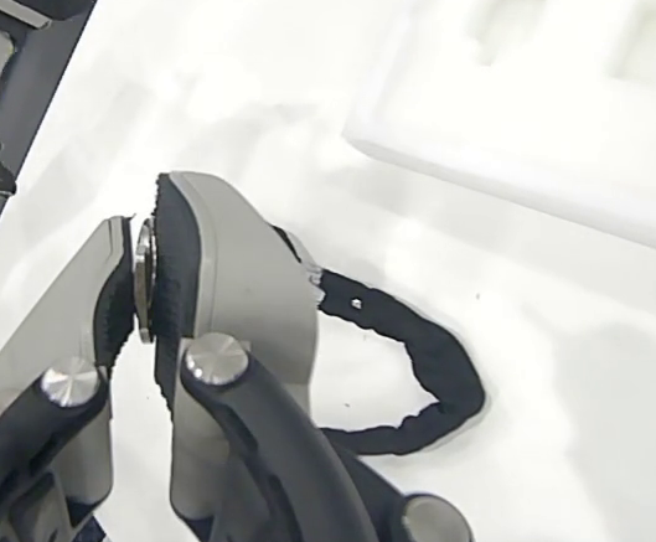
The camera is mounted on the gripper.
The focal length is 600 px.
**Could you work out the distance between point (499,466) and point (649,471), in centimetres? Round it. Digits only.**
7

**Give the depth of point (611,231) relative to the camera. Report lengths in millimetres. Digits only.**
351

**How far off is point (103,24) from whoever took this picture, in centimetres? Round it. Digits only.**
72

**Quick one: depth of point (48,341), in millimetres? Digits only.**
88

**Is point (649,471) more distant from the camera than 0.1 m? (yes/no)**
Yes.

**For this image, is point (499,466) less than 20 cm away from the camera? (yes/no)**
No.

